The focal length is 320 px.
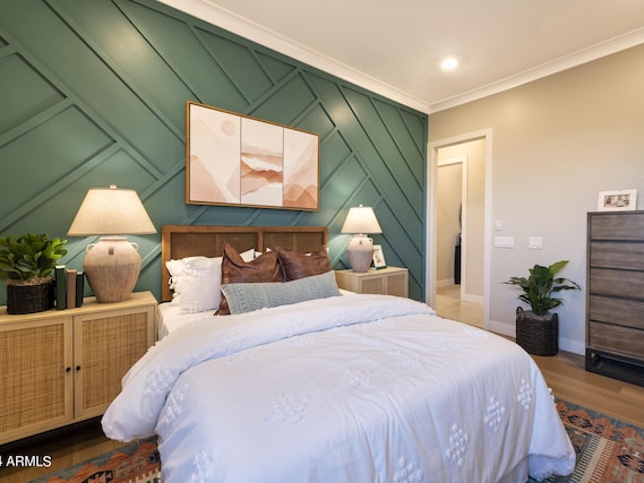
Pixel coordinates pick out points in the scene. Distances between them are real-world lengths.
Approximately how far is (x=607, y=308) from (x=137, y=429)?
131 inches

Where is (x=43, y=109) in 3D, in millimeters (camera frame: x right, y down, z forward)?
(-1662, -793, 1994)

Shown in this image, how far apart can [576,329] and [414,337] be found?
2.60m

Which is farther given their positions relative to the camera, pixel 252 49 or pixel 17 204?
pixel 252 49

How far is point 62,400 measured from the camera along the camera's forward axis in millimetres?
1773

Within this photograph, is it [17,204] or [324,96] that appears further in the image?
[324,96]

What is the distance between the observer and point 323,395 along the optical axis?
40.7 inches

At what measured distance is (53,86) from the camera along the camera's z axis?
202 centimetres

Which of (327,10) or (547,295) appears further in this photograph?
(547,295)

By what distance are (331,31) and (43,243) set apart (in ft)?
8.46

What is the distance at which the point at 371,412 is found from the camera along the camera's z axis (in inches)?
38.5

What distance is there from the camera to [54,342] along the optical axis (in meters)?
1.74

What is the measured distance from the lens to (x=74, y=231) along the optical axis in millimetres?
1873

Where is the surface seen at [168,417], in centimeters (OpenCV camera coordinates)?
(-54, 63, 116)

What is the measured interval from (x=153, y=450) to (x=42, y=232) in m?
1.44

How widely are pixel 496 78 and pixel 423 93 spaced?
79 cm

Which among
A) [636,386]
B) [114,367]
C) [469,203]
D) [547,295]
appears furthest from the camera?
[469,203]

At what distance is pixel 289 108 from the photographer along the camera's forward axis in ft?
9.89

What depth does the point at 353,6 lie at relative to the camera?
241 cm

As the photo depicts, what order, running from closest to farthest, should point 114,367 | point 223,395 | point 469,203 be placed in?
point 223,395 < point 114,367 < point 469,203

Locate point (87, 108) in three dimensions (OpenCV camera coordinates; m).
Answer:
(-1.49, -0.85, 2.11)

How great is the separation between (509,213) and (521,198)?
193 millimetres

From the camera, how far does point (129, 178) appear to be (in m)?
2.27
